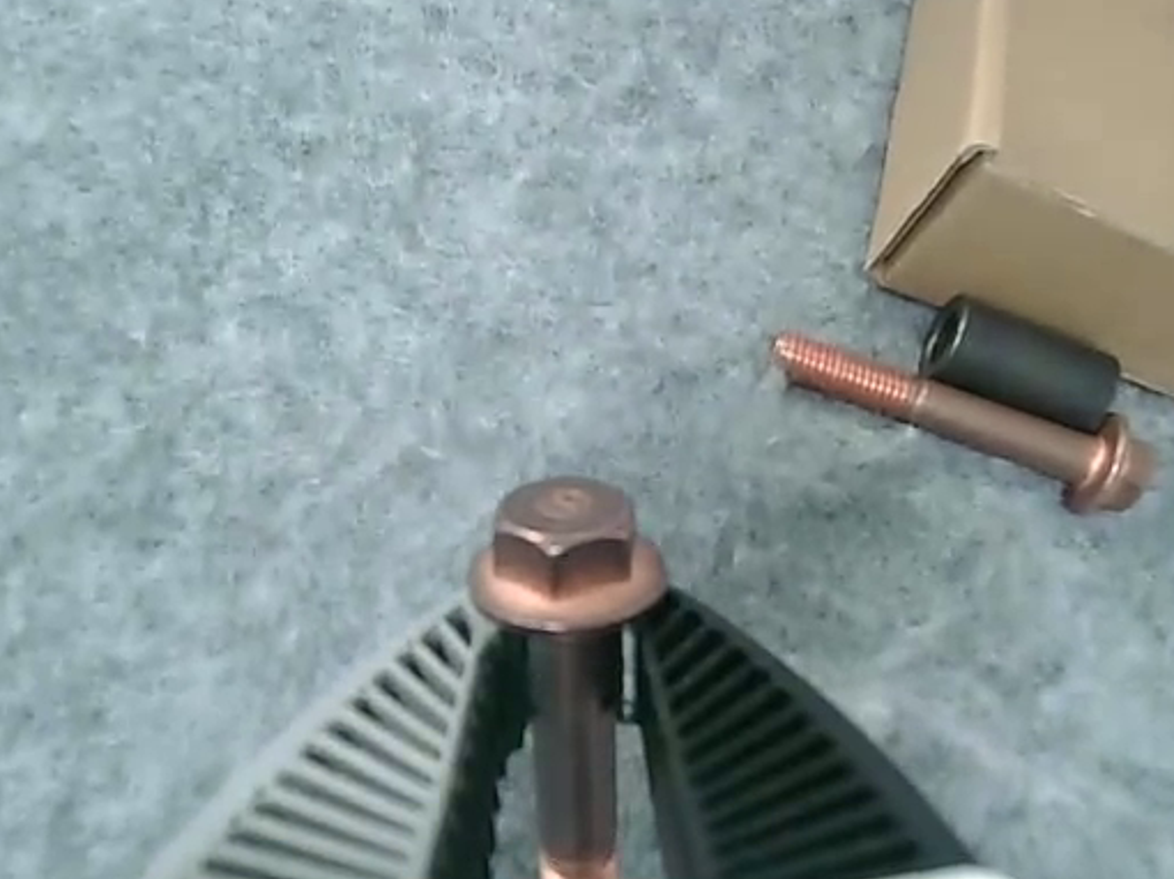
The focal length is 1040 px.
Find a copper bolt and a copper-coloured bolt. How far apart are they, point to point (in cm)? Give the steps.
Copper bolt: at (1103, 470), depth: about 18.6 cm
Copper-coloured bolt: at (565, 574), depth: about 11.3 cm
Gap in the image plane: about 9.0 cm
Depth gap = 18.6 - 11.3 = 7.3 cm
Total distance = sqrt(gap in the image plane^2 + depth gap^2) = sqrt(9.0^2 + 7.3^2) = 11.6 cm
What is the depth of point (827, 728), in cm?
10.1
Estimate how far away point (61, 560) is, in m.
0.155
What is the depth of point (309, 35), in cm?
19.7
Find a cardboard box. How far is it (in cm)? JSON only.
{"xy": [1011, 217], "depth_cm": 18.4}
